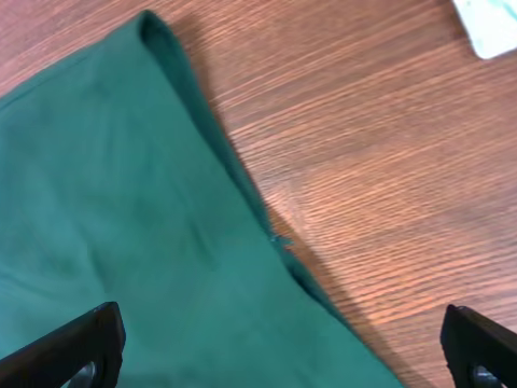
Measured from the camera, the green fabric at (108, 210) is 26.0 centimetres away.
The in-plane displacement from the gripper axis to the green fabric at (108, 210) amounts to 13.7 centimetres left and 4.9 centimetres down.
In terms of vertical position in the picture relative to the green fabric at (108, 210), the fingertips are further down.
